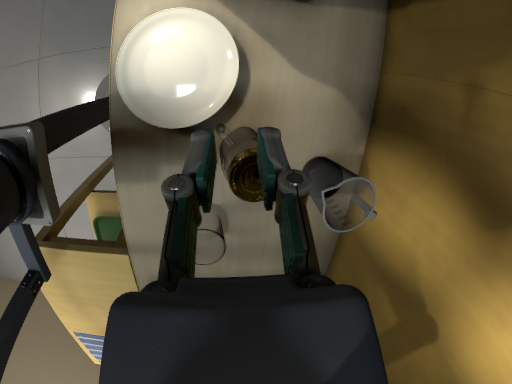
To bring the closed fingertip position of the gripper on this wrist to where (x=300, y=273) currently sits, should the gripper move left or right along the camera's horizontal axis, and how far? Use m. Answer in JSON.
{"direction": "right", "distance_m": 0.027}

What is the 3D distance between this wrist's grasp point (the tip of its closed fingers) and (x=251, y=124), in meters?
0.294

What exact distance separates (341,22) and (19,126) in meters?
0.540

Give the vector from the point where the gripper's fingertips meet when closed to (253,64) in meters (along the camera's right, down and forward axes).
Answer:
(0.007, -0.193, 0.230)

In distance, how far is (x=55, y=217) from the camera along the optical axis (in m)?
0.282

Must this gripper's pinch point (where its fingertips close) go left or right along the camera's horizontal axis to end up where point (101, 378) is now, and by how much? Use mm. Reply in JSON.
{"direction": "left", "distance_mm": 25}

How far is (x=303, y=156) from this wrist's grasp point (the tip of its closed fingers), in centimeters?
34.2

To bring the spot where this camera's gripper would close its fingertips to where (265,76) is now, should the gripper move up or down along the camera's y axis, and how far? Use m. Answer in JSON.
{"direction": "up", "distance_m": 0.176}

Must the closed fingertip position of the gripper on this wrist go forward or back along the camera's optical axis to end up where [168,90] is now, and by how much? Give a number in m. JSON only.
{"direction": "forward", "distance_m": 0.218}

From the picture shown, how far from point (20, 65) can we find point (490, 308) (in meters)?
1.972

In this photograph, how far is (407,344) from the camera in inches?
11.94

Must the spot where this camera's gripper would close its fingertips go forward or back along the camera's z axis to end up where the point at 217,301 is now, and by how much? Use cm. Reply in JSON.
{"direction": "back", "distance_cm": 8.1}

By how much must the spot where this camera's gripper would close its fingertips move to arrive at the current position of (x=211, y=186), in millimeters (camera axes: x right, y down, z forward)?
(-12, 15, -11)

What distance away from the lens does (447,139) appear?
267 millimetres

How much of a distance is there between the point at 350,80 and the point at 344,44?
0.071 metres

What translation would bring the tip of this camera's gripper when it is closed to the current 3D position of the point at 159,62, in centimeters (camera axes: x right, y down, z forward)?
(-14.3, -18.9, 19.4)

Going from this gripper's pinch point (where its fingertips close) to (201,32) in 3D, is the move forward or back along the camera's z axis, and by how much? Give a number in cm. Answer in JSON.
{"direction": "forward", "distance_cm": 18.3}

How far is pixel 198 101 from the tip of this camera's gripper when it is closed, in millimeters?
280

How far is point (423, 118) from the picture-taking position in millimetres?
310

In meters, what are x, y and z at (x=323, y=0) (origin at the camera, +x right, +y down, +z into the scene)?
(0.119, -0.339, 0.325)
